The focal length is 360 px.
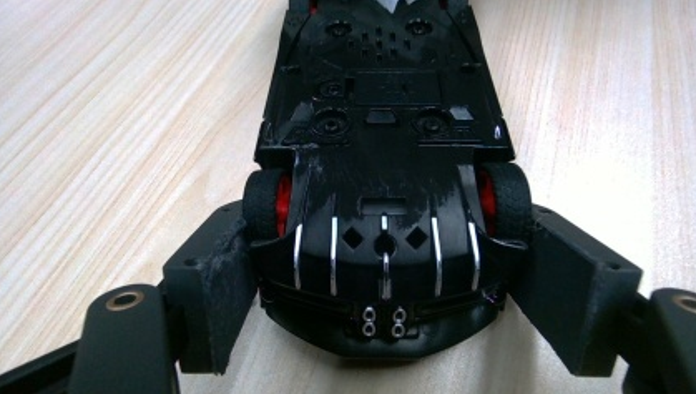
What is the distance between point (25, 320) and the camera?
0.125 meters

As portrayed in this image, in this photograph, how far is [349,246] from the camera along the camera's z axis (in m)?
0.072

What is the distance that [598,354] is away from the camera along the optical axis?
65mm

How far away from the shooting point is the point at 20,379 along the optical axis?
0.048 m

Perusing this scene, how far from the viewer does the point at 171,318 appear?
0.060 meters

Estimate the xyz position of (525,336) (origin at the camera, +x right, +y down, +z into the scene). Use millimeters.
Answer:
(49, 39, 99)

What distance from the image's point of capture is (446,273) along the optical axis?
7.1 cm

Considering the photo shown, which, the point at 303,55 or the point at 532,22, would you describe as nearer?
the point at 303,55

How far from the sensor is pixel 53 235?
0.141 metres

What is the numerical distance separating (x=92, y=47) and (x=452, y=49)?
0.684 ft

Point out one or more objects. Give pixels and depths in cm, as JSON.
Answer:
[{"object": "black toy car", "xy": [382, 165], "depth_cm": 8.0}]

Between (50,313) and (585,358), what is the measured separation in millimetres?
159

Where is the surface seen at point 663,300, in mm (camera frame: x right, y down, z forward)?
(48, 16, 54)

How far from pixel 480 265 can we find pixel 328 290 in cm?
3.1

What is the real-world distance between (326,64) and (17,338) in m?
0.138

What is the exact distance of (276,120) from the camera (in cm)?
9.0

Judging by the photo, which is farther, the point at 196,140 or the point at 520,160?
the point at 196,140

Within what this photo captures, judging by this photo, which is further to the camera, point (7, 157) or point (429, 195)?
point (7, 157)
